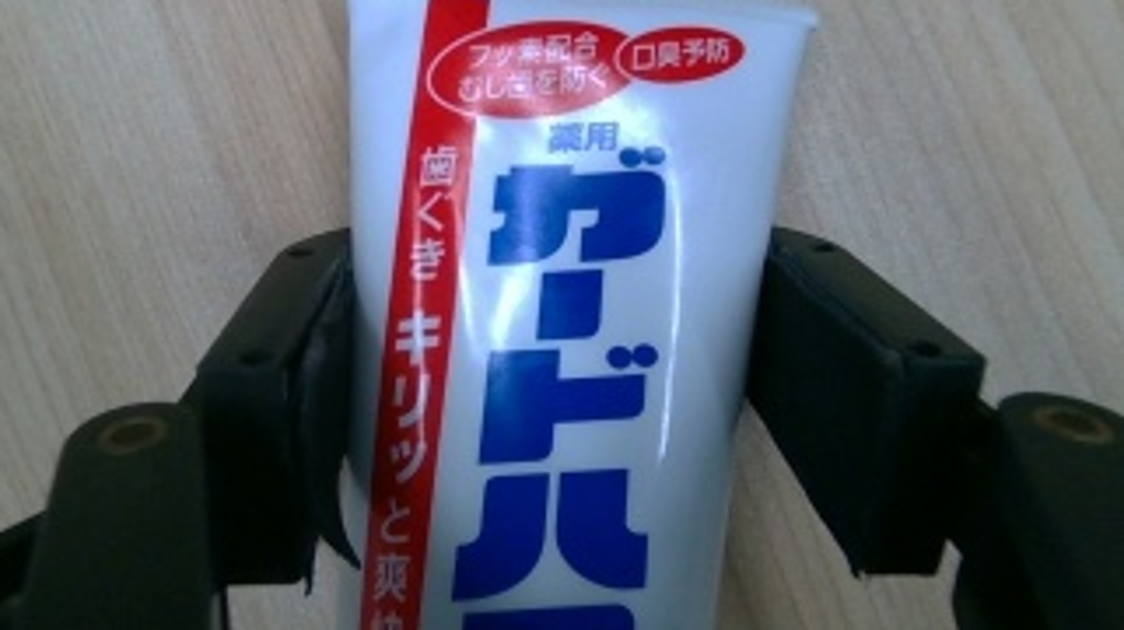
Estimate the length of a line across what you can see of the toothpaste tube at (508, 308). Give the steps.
Physical size ≈ 4.2 cm
Opposite edges: (363, 307), (752, 310)
Size in the image = √((752 − 363)² + (310 − 307)²) = 389 px
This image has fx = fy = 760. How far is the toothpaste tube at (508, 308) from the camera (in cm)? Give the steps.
Depth = focal length × physical size / size in the image = 760 × 4.2 / 389 = 8.2 cm
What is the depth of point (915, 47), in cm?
10.9
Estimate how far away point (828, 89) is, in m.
0.109
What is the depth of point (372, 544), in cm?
7.1
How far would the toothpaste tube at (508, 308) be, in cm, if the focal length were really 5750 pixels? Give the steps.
Depth = focal length × physical size / size in the image = 5750 × 4.2 / 389 = 62.1 cm
